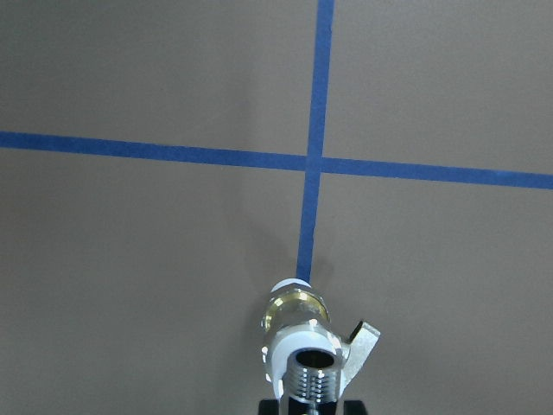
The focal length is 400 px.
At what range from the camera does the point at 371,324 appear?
0.914ft

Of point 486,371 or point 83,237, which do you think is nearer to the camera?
point 83,237

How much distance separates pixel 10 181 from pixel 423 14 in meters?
0.281

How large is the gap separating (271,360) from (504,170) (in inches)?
7.73

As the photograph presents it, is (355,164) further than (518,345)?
No

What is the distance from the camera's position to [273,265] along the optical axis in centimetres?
27.0

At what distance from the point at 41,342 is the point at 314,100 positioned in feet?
0.806

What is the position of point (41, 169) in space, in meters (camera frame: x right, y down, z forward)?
(-0.150, -0.024, 0.254)

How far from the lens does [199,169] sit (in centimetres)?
25.7

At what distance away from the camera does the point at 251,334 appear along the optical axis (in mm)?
276

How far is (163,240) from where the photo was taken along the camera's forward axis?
264 mm

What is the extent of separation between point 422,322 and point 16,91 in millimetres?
306

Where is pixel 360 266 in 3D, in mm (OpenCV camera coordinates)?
(57, 41, 271)

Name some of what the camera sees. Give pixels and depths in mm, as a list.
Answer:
- silver threaded pipe (307, 368): 154 mm
- PPR valve (295, 308): 226 mm

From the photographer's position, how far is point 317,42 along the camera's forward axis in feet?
0.810

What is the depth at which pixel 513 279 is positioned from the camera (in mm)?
276

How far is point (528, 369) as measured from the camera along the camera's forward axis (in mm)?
287

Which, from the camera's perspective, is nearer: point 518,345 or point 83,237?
point 83,237
